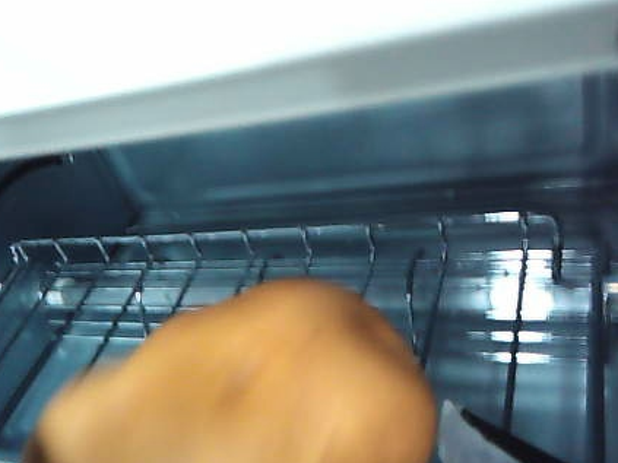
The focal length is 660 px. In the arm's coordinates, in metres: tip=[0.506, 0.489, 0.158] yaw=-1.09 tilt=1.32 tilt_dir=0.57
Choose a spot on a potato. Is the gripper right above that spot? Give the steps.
Potato: at (231, 438)
Where the gripper would land: (225, 418)
Error right in the image ≈ 0.006 m
Error up in the image ≈ -0.018 m
Image right, in the arm's axes = (cos(yaw), sin(yaw)) = (cos(-1.09), sin(-1.09)) = (0.462, -0.887)
Image up, in the arm's axes = (-sin(yaw), cos(yaw)) = (0.887, 0.462)
Move = error right · image right + error up · image up = 0.006 · (0.462, -0.887) + (-0.018) · (0.887, 0.462) = (-0.013, -0.014) m
Target = tip + move = (0.506, 0.489) + (-0.013, -0.014) = (0.493, 0.475) m
Distance to move = √((-0.013)² + (-0.014)²) = 0.019 m
Lined up (within 0.02 m)? 0.019 < 0.02, so yes
